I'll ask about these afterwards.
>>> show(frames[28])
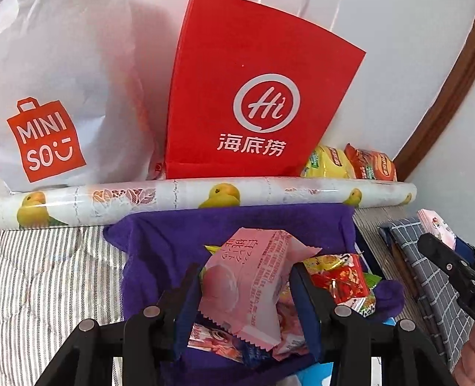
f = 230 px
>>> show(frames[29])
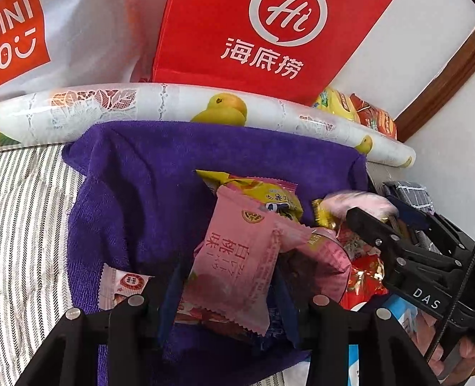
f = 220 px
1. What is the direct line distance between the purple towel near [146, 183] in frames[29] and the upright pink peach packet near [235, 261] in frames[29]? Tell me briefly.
About 10.7 centimeters.
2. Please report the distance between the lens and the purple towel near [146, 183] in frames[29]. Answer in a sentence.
It's roughly 16.8 centimeters from the lens.
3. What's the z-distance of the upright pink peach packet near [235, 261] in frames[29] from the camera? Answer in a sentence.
It's 10.2 centimeters away.
